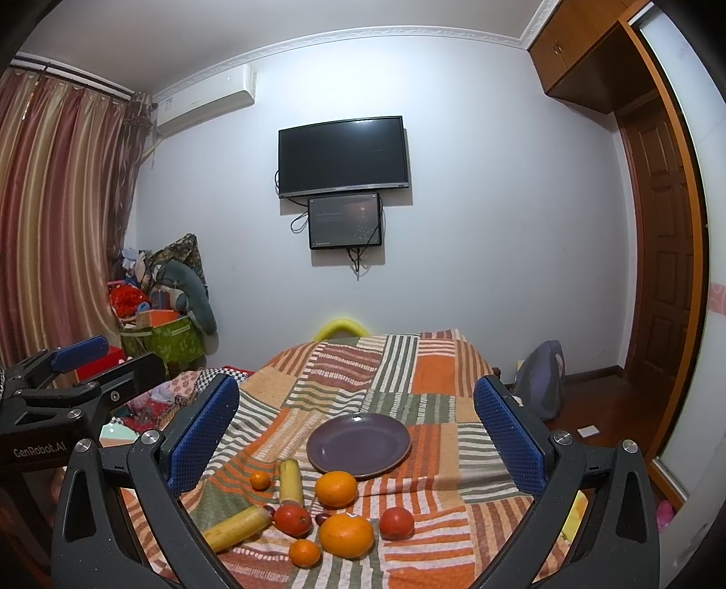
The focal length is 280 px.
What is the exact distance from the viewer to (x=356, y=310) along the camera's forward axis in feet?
5.210

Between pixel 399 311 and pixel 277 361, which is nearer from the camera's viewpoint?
pixel 277 361

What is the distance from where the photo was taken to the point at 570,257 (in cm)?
136.1

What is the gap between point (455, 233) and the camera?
1445mm

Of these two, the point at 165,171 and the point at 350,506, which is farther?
the point at 165,171

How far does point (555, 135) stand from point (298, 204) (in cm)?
172.7

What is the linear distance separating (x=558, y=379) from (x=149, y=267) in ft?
8.442

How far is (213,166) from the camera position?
5.076 feet

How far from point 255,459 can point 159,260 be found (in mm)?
1606

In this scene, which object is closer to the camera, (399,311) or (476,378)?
(476,378)

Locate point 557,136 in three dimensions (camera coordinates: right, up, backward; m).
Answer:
(1.318, 1.063, -1.226)

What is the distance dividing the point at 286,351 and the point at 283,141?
1.219 metres

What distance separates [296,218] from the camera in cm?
154.1

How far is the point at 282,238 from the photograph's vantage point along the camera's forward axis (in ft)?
5.153

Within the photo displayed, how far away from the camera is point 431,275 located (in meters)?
1.503

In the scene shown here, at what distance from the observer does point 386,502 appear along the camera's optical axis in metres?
0.328

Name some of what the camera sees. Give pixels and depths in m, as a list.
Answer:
- striped patchwork cloth (399,372): 0.745 m
- empty purple plate (359,445): 0.472 m
- backpack (542,381): 1.226 m

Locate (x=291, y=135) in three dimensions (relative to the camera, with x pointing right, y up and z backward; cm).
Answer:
(-36.4, 95.0, -138.7)
